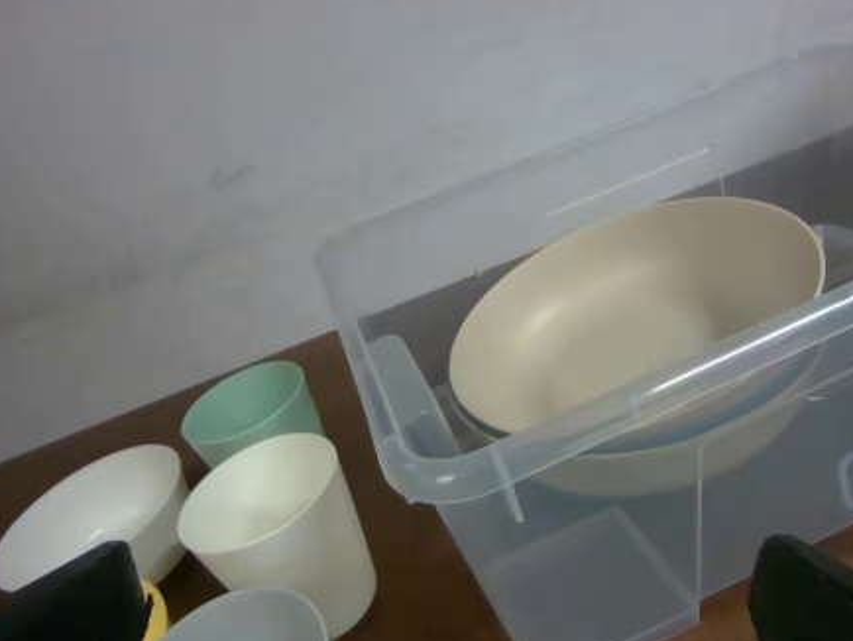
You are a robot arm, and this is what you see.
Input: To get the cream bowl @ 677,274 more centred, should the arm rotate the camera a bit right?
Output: yes
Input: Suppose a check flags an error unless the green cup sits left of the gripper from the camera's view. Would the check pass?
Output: yes
